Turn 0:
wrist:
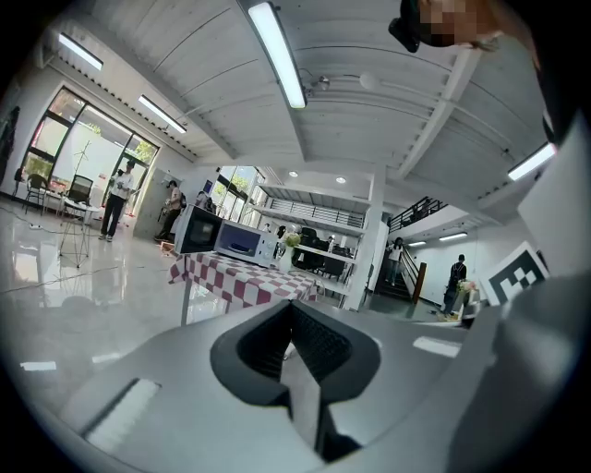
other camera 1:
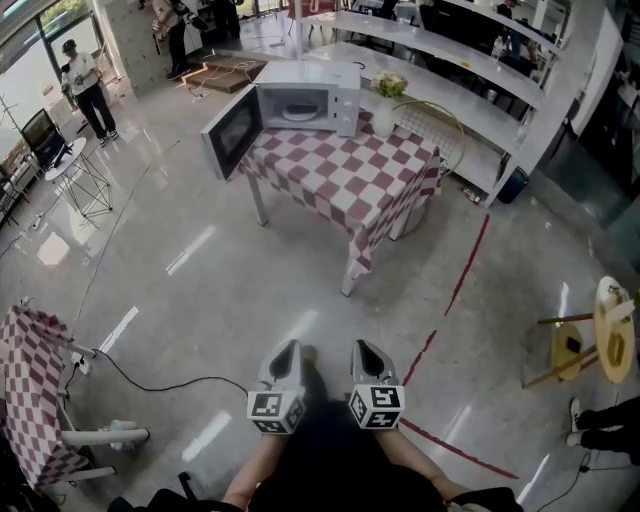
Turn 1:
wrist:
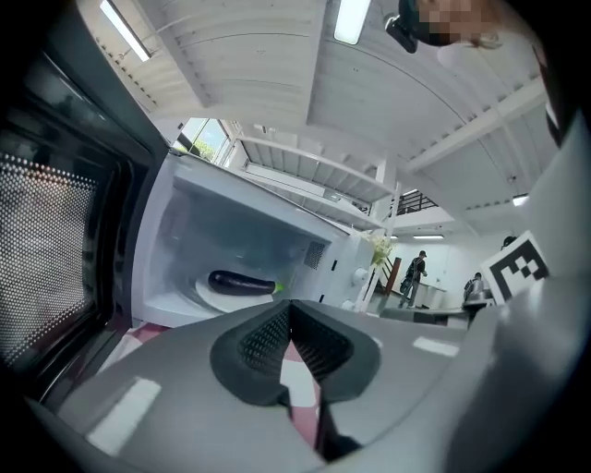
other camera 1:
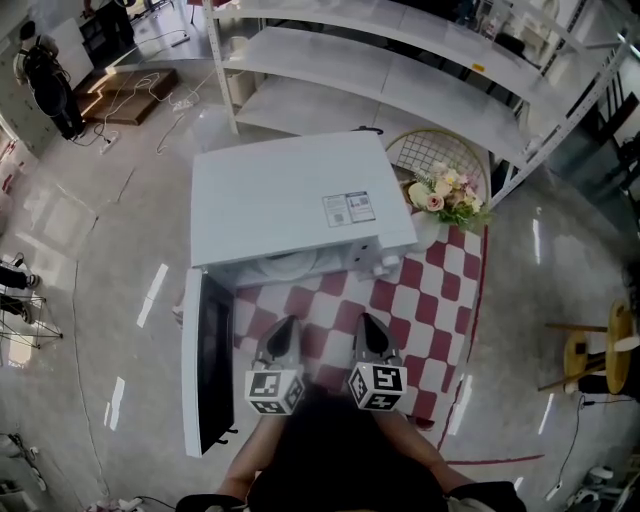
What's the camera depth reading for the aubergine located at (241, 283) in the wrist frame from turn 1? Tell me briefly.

Approximately 24 cm.

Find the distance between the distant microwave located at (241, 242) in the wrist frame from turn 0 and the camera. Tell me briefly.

Around 98 cm.

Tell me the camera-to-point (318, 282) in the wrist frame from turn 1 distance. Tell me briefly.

27 cm.

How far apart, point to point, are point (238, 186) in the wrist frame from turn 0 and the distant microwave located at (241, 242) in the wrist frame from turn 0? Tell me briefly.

roughly 503 cm

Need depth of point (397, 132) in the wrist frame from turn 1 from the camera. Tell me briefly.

I'd estimate 146 cm.

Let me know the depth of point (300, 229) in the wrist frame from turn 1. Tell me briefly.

24 cm from the camera.

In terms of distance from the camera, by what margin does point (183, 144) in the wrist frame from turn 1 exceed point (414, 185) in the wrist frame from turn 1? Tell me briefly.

Close to 105 cm.

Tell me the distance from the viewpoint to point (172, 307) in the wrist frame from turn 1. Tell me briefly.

Roughly 15 cm.

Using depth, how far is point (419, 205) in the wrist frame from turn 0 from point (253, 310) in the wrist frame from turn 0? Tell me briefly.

I get 621 cm.

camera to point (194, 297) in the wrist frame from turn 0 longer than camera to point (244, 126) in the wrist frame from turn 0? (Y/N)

N

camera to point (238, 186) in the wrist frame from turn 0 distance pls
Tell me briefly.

Around 525 cm.

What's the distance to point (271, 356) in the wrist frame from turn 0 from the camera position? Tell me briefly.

7 cm from the camera.

